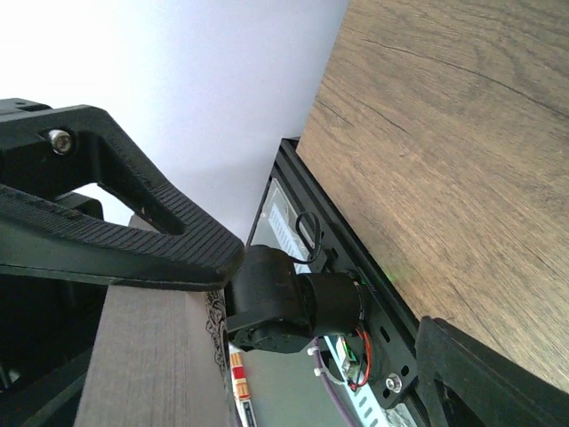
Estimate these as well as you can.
### At what distance from the camera does the surface at column 490, row 286 appear?
A: 13 centimetres
B: 24 centimetres
C: 7 centimetres
B

### the surface at column 335, row 55 further than 21 centimetres from cam
A: No
B: Yes
B

### How much more distant than the surface at column 540, row 36 is the surface at column 43, row 24?
A: 25 centimetres
B: 17 centimetres
B

### Which is closer to the camera if you compare the surface at column 252, row 16 and the surface at column 419, row 251?
A: the surface at column 252, row 16
B: the surface at column 419, row 251
B

### The surface at column 398, row 22 is how far from the camera?
A: 16 centimetres
B: 34 centimetres
C: 7 centimetres
B

### The surface at column 398, row 22 and the surface at column 252, row 16: distance?
A: 33 centimetres
B: 20 centimetres
B

